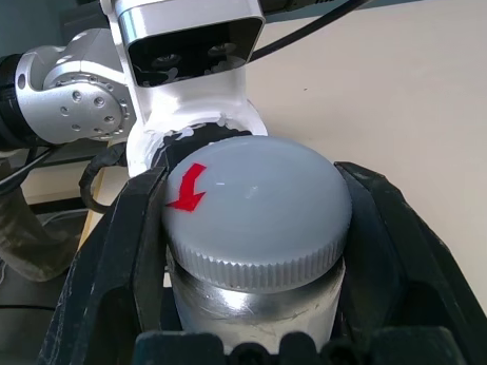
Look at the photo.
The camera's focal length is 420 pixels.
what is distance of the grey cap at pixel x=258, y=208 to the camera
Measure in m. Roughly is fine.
0.10 metres.
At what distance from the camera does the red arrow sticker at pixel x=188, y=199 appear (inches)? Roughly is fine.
4 inches.
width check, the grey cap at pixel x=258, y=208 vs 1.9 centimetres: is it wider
Yep.
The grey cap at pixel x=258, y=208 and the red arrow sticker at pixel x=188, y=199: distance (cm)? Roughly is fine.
2 centimetres.
